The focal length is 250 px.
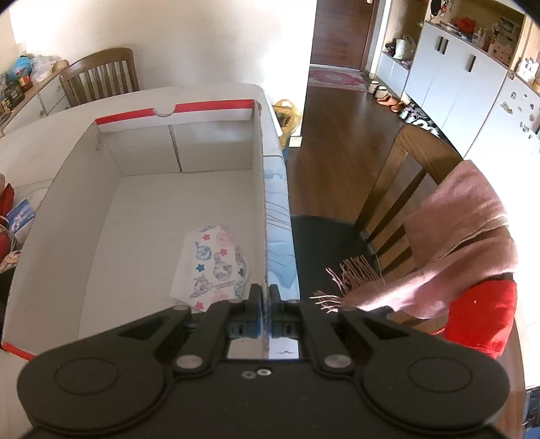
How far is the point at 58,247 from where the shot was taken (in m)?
0.19

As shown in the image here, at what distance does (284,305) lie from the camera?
3.94 inches

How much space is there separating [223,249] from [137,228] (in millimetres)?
113

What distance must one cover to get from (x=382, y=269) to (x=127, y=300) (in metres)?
0.60

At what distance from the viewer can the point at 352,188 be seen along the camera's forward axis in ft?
4.40

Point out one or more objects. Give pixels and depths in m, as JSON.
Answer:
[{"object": "box", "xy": [68, 209], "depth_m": 0.208}, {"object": "patterned cloth", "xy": [213, 263], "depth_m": 0.254}]

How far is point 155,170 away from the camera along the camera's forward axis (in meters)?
0.33

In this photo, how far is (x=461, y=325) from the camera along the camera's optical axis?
0.828ft

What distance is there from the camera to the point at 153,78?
103.3cm

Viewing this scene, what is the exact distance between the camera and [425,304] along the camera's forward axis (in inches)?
14.91

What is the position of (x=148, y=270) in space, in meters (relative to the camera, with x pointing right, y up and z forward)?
(-0.125, -0.042, 0.249)

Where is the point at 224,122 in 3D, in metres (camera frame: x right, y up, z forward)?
(-0.046, 0.126, 0.270)

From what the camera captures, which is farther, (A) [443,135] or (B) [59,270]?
(A) [443,135]

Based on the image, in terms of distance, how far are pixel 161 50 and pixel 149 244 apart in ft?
3.81

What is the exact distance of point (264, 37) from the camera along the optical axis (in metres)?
0.93

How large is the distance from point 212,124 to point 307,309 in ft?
0.82

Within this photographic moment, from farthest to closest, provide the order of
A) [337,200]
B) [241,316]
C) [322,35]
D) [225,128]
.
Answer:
[322,35] → [337,200] → [225,128] → [241,316]

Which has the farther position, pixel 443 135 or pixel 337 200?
pixel 443 135
